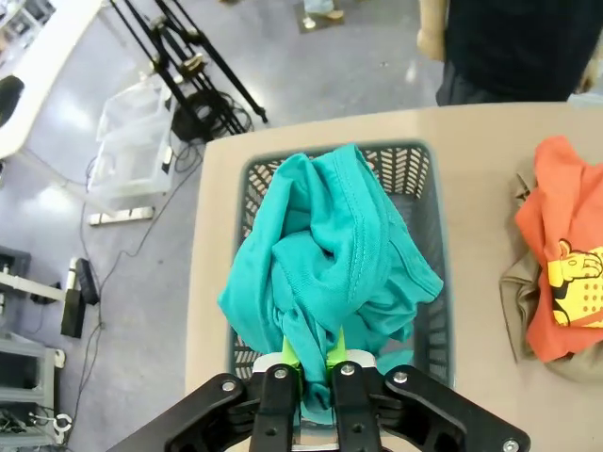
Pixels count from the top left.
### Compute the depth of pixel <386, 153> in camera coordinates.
1.2 feet

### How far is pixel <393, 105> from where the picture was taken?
5.0 feet

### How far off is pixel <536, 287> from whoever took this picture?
1.2 feet

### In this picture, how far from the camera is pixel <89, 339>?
5.0 feet

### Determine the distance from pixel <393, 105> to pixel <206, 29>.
5.1 feet

